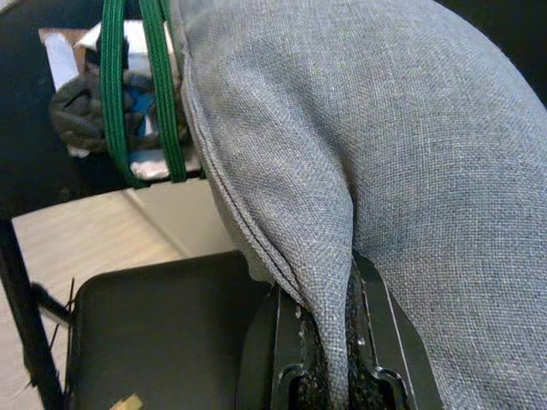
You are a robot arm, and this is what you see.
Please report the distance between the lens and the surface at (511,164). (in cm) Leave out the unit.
10
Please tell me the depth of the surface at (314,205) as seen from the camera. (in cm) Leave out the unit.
9
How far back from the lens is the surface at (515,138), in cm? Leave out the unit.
10
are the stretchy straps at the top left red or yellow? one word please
green
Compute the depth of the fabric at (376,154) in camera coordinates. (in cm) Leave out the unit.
10
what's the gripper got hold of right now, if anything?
a grey woven fabric item, like a cushion
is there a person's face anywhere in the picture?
no, no face in view
